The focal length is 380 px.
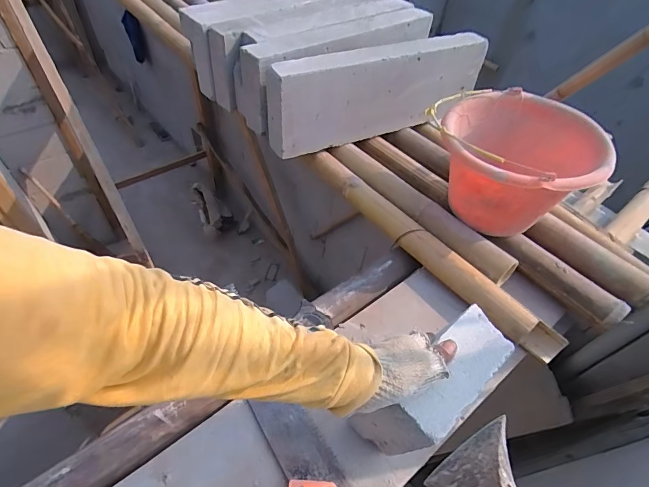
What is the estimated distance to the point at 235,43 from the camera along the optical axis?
34.39 inches

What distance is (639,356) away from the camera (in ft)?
3.594

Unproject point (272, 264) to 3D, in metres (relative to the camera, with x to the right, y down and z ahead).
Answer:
(-0.380, 0.158, 2.754)

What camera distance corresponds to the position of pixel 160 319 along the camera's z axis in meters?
0.287

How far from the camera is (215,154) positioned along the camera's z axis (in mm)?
2726

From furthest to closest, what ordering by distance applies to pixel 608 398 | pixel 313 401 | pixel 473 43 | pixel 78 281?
pixel 608 398
pixel 473 43
pixel 313 401
pixel 78 281

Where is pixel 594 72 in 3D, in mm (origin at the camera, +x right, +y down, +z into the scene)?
(520, -330, 724)

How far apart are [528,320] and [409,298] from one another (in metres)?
0.210

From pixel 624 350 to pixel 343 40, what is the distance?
1.205m

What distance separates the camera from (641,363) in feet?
3.588

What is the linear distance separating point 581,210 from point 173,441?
3.453 feet

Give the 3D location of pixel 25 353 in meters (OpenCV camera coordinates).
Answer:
(-0.166, 0.061, 0.209)

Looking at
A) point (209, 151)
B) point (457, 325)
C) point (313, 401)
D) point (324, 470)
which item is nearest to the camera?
point (313, 401)

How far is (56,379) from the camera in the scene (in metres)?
0.233

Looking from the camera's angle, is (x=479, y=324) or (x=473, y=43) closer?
(x=479, y=324)

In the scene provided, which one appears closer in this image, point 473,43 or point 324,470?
point 324,470

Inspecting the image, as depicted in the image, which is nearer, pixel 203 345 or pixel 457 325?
pixel 203 345

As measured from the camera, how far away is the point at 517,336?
666 millimetres

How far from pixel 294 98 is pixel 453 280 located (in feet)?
1.617

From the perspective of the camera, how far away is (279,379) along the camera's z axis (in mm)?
344

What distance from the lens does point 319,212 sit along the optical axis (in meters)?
2.225

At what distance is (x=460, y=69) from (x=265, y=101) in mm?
507

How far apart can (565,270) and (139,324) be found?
757 millimetres
